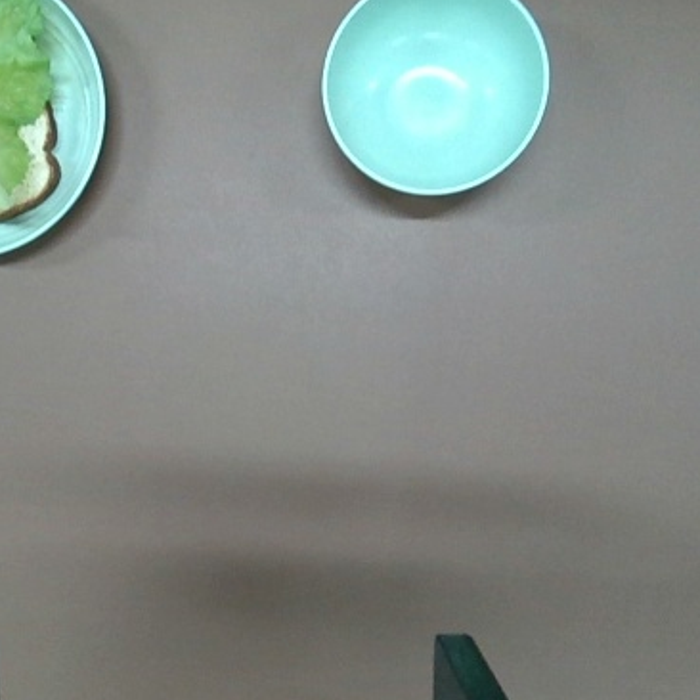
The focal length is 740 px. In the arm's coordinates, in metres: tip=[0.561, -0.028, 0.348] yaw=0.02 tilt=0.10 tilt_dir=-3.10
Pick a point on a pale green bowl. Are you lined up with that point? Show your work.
Pale green bowl: pixel (435, 75)
Going straight down, the gripper lands at: (300, 414)
Gap right in the picture: about 0.093 m
Gap up in the picture: about 0.224 m
Picture right, in the arm's axes = (cos(yaw), sin(yaw)) = (cos(0.02), sin(0.02)) = (1.000, 0.020)
Picture up, in the arm's axes = (-sin(yaw), cos(yaw)) = (-0.020, 1.000)
Move = gap right * picture right + gap up * picture up = 0.093 * (1.000, 0.020) + 0.224 * (-0.020, 1.000) = (0.089, 0.226) m
New position = tip + move = (0.561, -0.028) + (0.089, 0.226) = (0.650, 0.198) m
Distance to move = sqrt(0.089^2 + 0.226^2) = 0.243 m
Lined up (within 0.02 m)? 0.243 >= 0.02, so no
